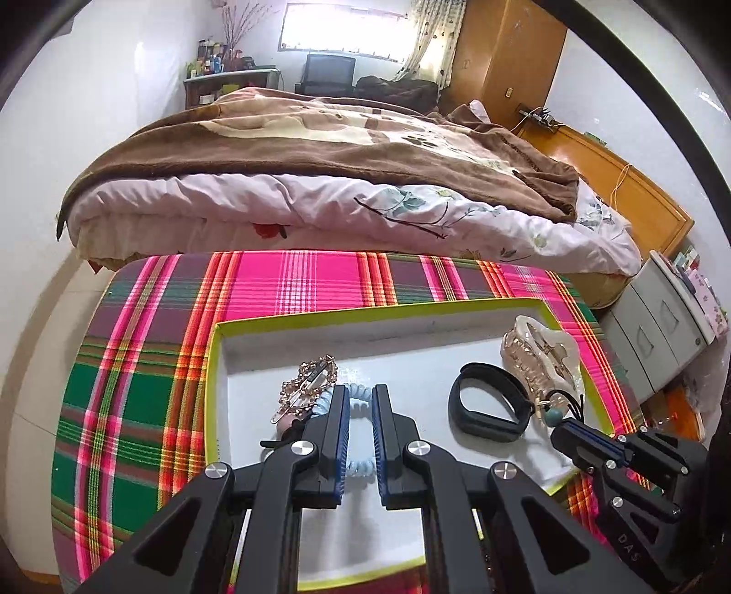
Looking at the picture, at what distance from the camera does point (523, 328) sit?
199 mm

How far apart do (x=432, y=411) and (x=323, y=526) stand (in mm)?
103

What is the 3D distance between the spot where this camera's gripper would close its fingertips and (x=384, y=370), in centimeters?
6.5

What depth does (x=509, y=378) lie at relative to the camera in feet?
0.610

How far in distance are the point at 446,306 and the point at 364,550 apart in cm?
17.5

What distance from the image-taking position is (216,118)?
63.3 centimetres

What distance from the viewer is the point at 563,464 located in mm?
159

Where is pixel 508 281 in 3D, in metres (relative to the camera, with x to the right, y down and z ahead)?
(0.173, -0.045, 0.299)

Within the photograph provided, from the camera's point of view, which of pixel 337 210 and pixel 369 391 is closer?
pixel 369 391

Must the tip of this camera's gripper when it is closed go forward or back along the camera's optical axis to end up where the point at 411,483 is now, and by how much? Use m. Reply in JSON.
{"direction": "back", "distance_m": 0.061}

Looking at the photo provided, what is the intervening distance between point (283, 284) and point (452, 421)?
17.3 centimetres

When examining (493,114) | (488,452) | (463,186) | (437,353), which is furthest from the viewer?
(493,114)

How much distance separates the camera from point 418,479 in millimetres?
71

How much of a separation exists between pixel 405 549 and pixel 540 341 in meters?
0.186

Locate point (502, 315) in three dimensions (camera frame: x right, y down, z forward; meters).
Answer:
(0.125, -0.004, 0.230)

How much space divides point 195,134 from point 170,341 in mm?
645

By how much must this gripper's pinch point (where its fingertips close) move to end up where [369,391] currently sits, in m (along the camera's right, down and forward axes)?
(0.005, 0.009, 0.038)

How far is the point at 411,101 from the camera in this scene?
172.9 cm

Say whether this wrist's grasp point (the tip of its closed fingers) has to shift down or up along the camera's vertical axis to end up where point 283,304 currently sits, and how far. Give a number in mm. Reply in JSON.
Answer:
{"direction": "up", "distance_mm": 47}

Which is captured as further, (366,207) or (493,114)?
(493,114)

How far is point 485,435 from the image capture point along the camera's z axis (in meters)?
0.165

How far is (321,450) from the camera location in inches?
3.16

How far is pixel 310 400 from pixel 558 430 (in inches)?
5.93

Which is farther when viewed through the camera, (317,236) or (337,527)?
(317,236)

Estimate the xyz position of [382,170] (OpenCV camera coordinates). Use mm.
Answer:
(45, -332, 562)

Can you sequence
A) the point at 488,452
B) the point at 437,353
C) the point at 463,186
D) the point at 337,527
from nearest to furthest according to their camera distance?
1. the point at 337,527
2. the point at 488,452
3. the point at 437,353
4. the point at 463,186

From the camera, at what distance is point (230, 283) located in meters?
0.223
